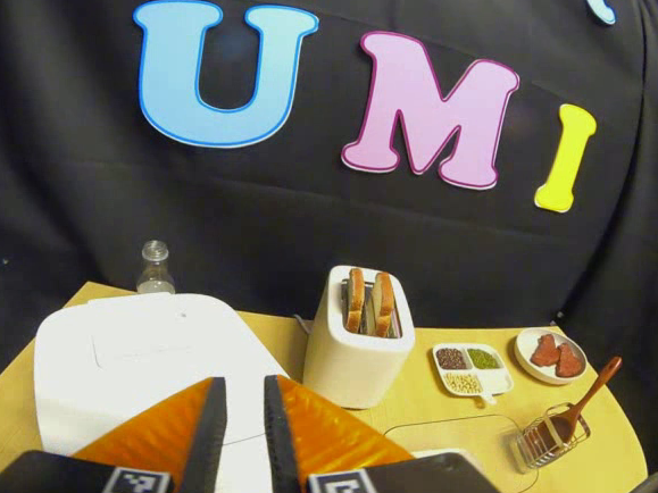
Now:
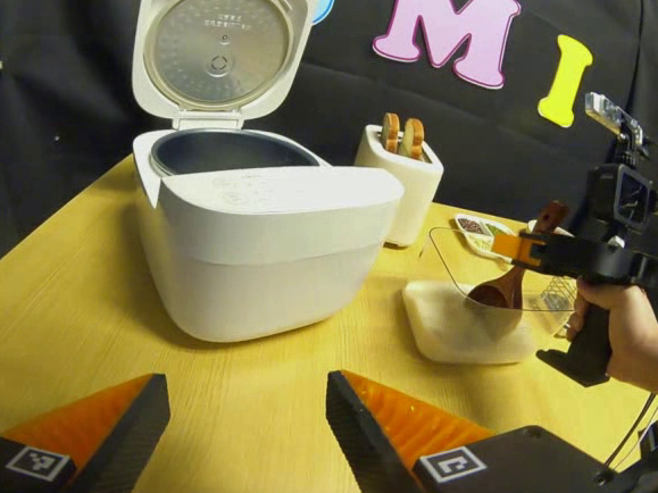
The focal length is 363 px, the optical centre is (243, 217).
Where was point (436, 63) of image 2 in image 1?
[418, 168]
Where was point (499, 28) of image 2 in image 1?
[494, 113]
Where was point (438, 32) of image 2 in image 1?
[420, 129]
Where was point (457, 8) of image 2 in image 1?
[444, 93]
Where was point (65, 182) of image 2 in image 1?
[24, 310]
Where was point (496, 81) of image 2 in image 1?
[487, 179]
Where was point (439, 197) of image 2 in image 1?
[420, 315]
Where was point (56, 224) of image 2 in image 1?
out of view
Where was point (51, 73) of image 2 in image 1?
out of view
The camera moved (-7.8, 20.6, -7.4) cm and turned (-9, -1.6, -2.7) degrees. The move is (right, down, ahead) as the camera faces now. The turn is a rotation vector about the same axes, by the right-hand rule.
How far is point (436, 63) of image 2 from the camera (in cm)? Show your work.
Match in image 1: (418, 168)
Lens distortion: too large to triangulate
Estimated depth ~ 66.2 cm
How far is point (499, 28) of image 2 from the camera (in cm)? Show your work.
Match in image 1: (494, 113)
Lens distortion: too large to triangulate
Estimated depth ~ 58.5 cm
